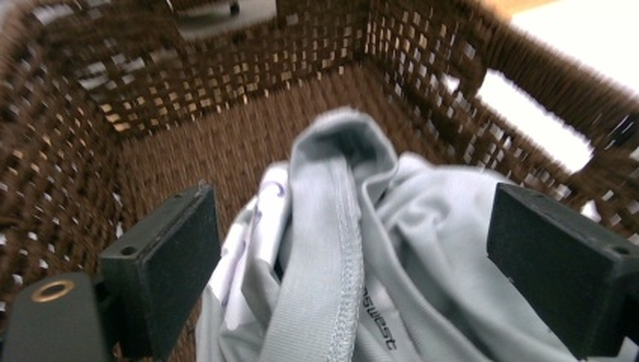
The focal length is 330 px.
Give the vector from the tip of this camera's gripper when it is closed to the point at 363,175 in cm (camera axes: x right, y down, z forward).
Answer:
(0.8, -1.0, 2.0)

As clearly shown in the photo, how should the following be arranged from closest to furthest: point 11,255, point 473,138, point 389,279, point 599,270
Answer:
1. point 599,270
2. point 389,279
3. point 11,255
4. point 473,138

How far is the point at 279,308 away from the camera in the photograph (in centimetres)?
10.3

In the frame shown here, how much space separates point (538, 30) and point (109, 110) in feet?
1.490

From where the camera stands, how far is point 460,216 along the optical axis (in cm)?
11.9

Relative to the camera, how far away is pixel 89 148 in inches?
8.98

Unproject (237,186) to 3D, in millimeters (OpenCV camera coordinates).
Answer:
(-64, 4, 253)

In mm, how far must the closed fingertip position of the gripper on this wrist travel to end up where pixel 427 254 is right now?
34

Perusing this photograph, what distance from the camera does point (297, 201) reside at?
0.423ft

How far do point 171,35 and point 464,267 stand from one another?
0.833 ft

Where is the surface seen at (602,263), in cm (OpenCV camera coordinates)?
(5.3, 1.5, 6.0)

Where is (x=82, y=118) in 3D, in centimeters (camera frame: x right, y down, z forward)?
(-16.8, -4.5, 23.0)

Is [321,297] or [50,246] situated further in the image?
[50,246]

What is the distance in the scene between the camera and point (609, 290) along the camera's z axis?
0.059 m

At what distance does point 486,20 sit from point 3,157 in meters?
0.263

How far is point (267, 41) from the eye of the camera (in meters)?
0.282

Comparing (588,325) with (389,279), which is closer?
(588,325)

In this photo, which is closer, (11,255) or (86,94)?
(11,255)

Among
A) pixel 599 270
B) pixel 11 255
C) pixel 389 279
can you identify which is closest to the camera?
pixel 599 270

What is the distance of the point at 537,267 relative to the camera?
7.6 centimetres

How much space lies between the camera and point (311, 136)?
0.137 meters

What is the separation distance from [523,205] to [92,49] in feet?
0.920

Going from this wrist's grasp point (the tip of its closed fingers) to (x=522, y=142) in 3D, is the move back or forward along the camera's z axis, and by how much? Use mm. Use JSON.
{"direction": "forward", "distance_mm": 84}

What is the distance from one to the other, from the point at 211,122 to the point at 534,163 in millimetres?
250

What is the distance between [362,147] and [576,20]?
1.364 ft

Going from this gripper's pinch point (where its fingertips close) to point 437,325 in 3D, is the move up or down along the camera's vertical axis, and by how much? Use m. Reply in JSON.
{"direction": "down", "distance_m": 0.040}

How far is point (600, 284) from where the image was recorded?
0.061 meters
